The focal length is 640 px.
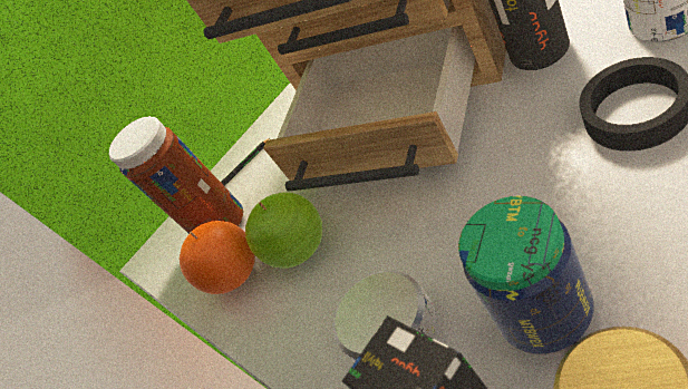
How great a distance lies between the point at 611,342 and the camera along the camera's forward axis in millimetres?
349

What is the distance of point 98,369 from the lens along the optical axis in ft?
5.875

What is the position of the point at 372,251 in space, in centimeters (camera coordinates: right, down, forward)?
(2.9, 5.6, 63.0)

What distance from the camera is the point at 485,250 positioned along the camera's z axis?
432 mm

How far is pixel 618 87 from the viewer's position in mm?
608

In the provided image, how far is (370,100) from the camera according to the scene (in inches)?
29.58

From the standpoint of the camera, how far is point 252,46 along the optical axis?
949mm

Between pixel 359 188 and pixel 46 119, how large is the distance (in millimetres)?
389

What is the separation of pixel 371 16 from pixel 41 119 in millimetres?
415

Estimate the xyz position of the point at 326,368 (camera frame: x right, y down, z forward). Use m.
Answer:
(-0.015, 0.154, 0.568)

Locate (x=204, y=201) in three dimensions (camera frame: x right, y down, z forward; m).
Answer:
(-0.148, 0.007, 0.704)

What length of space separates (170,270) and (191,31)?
0.328 metres

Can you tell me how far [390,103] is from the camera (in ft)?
2.398

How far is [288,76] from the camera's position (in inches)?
30.58

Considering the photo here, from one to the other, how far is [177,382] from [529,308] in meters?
1.365

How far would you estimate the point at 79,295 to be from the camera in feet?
6.717
